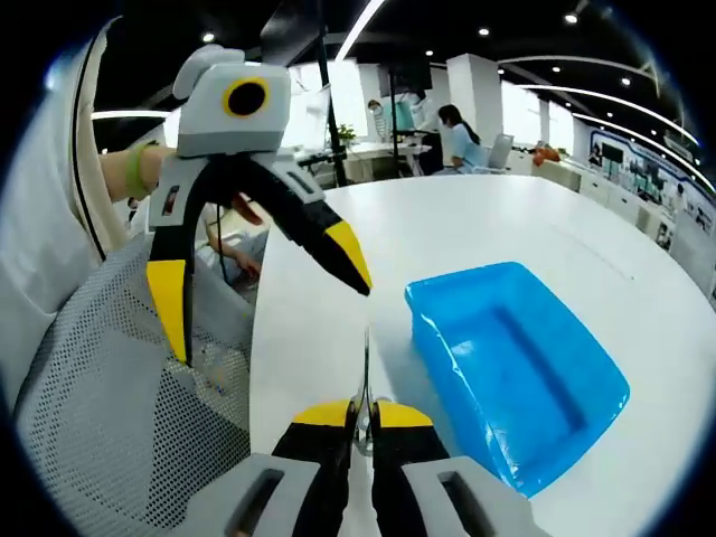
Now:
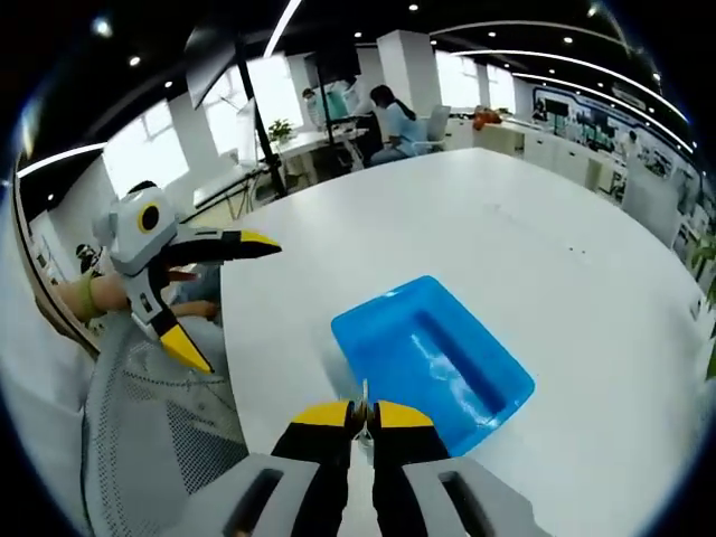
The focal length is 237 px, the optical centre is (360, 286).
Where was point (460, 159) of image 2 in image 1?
[523, 182]
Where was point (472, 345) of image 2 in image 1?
[560, 345]
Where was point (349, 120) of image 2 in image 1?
[415, 134]
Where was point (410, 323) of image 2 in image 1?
[486, 317]
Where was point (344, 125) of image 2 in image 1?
[409, 139]
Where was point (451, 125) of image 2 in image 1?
[512, 158]
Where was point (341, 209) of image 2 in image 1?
[408, 203]
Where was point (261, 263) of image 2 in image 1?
hidden
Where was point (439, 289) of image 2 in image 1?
[528, 277]
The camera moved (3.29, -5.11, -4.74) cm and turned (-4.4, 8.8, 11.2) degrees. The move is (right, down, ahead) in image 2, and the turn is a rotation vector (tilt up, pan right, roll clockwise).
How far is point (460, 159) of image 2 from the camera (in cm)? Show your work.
In image 1: (523, 182)
Lens distortion: too large to triangulate
Depth by eye ≈ 74.1 cm
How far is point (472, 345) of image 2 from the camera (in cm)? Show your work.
In image 1: (560, 345)
Lens distortion: too large to triangulate
Depth by eye ≈ 20.6 cm
